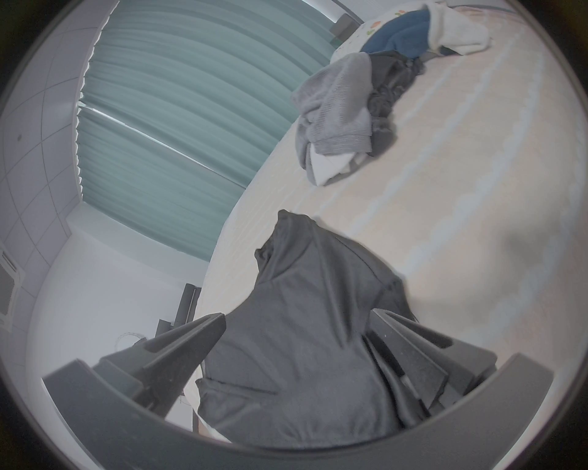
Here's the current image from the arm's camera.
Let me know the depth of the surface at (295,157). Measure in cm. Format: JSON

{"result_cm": 51.5}

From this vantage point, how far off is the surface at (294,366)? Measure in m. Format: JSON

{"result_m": 0.149}

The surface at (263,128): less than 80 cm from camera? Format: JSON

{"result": false}

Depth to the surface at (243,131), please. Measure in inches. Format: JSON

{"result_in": 44.2}

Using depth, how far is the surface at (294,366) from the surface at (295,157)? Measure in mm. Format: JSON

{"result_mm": 555}

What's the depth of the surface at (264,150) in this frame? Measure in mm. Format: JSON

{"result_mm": 1258}

